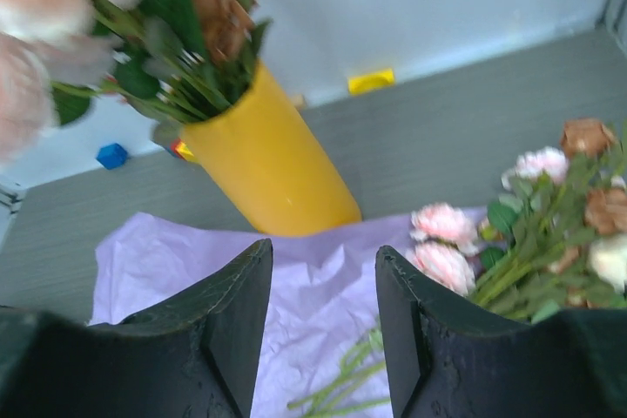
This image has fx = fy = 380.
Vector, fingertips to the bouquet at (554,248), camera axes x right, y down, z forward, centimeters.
(22.0, 2.0, 21.1)

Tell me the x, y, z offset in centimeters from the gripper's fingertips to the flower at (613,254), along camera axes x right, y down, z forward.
(25.7, 2.3, 18.3)

